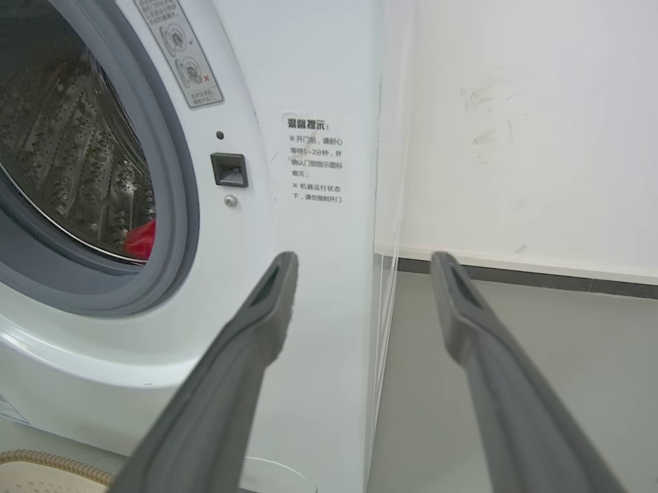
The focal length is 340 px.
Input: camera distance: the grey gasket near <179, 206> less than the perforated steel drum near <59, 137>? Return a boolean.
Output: true
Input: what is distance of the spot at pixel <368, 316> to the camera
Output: About 24.1cm from the camera.
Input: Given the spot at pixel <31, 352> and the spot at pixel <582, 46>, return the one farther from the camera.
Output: The farther one is the spot at pixel <582, 46>.
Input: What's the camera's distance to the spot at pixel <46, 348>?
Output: Looks like 41.1cm.
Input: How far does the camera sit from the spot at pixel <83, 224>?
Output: 58.5cm.
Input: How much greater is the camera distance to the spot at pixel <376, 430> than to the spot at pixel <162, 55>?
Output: It's 34.7cm farther away.
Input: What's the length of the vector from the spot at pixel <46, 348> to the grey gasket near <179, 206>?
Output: Straight line: 31.0cm.
